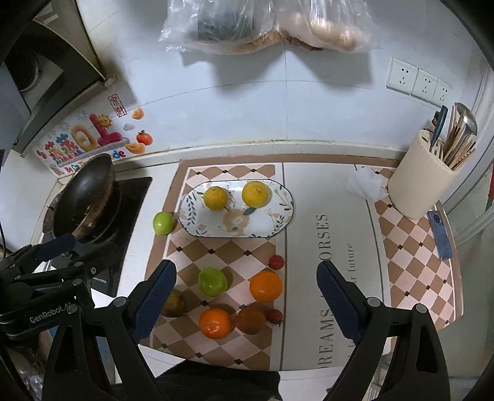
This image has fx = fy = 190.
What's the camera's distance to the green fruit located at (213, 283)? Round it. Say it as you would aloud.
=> Thirty-four centimetres.
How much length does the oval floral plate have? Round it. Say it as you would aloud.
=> Twenty-eight centimetres.
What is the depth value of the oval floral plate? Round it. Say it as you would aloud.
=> Forty-five centimetres.
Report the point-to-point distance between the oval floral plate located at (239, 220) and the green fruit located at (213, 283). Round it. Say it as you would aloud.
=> Seventeen centimetres.
